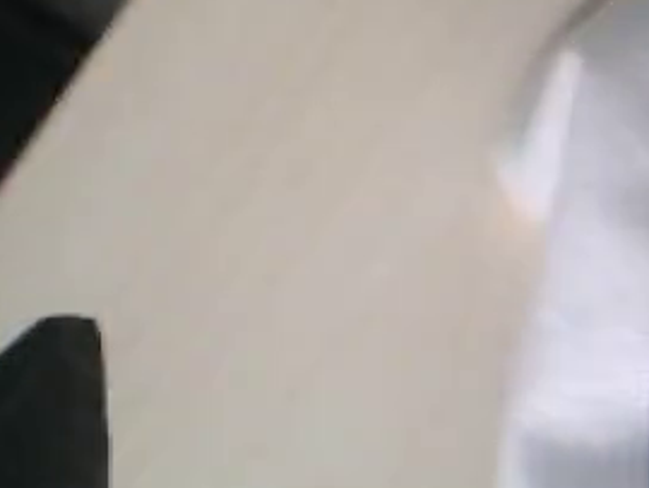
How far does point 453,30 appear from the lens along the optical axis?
20.9cm

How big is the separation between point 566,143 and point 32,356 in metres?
0.115

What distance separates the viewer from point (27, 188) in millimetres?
216

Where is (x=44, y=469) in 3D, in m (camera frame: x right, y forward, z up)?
(-0.023, 0.104, -0.018)

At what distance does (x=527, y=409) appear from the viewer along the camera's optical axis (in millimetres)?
197

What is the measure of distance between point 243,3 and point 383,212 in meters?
0.047

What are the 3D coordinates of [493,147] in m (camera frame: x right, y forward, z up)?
(0.029, 0.204, 0.016)

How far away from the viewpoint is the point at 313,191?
0.682ft

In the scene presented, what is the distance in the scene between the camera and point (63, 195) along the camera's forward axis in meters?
0.215

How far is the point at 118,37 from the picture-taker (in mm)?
219

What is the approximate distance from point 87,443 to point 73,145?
110 millimetres

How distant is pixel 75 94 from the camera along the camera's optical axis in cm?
21.8

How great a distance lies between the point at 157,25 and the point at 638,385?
10.5 cm

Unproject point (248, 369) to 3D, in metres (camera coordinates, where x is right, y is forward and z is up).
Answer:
(-0.013, 0.205, -0.021)

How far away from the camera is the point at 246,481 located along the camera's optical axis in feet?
0.662

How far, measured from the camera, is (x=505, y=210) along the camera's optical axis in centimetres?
20.2

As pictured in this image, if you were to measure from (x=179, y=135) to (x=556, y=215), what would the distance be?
68mm
